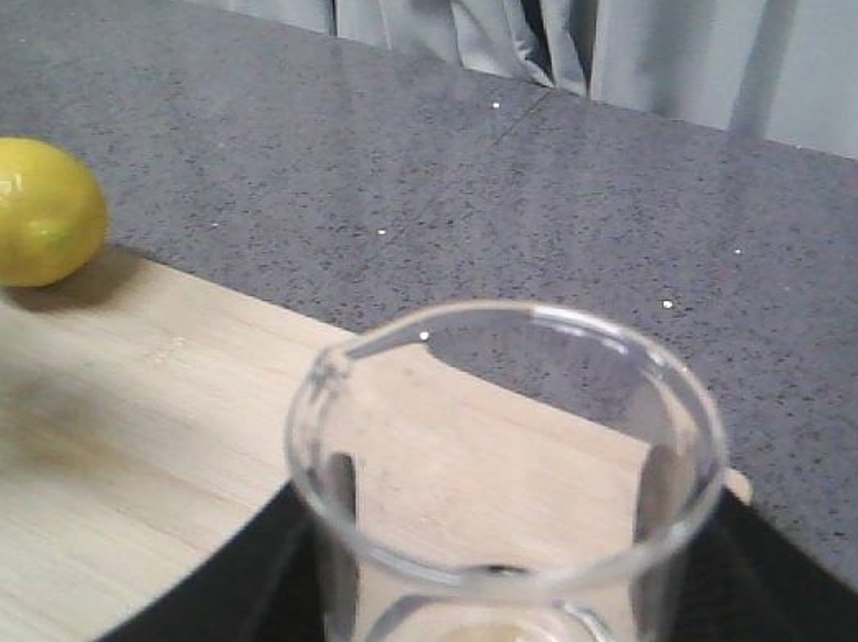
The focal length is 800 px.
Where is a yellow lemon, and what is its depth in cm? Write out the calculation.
Location: (40, 213)
Edges: (39, 140), (39, 285)
Size in pixels = 285 - 140 = 145 px
True size ≈ 6.2 cm
Distance from the camera = focal length × true size / size in pixels = 800 × 6.2 / 145 = 34.2 cm
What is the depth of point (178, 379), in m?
0.334
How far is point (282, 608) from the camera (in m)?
0.081
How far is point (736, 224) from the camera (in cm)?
47.9
